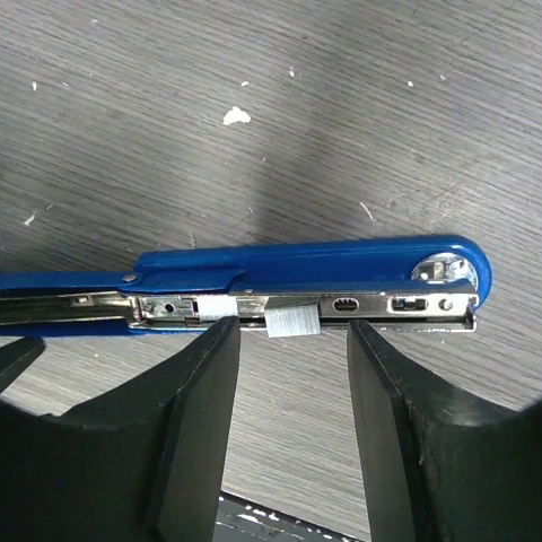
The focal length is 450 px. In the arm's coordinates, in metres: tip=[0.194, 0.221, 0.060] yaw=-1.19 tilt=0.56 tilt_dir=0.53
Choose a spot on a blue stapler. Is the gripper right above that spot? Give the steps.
Blue stapler: pixel (426, 282)
Spot straight below the gripper: (298, 307)
Offset right in the picture ≈ 0.048 m
Offset up in the picture ≈ 0.008 m
Picture right, in the arm's axes = (cos(yaw), sin(yaw)) = (cos(-1.19), sin(-1.19)) = (0.372, -0.928)
Picture up, in the arm's axes = (-sin(yaw), cos(yaw)) = (0.928, 0.372)
Move = offset right × picture right + offset up × picture up = 0.048 × (0.372, -0.928) + 0.008 × (0.928, 0.372) = (0.025, -0.042) m
Target = tip + move = (0.194, 0.221) + (0.025, -0.042) = (0.219, 0.179) m
Distance to move = √(0.025² + (-0.042)²) = 0.049 m
Lined up (within 0.02 m)? 0.049 ≥ 0.02, so no
